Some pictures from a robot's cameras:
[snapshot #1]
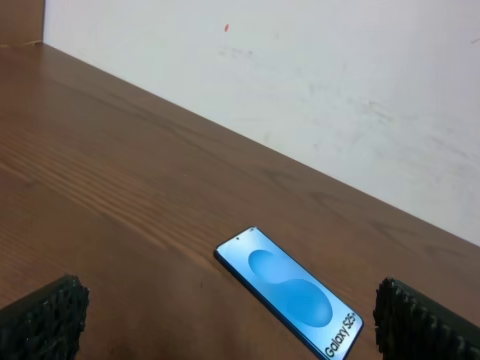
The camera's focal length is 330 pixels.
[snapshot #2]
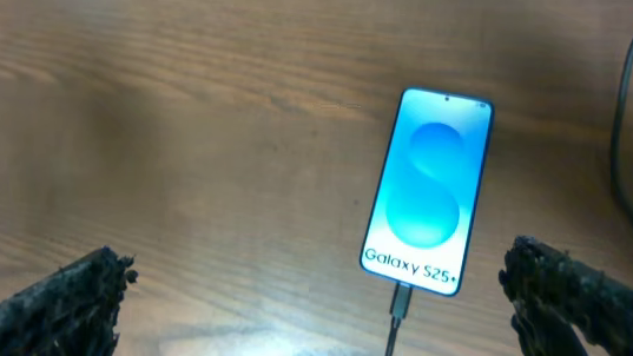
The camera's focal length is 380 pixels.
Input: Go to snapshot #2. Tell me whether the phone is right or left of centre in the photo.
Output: right
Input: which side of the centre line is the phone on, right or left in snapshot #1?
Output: right
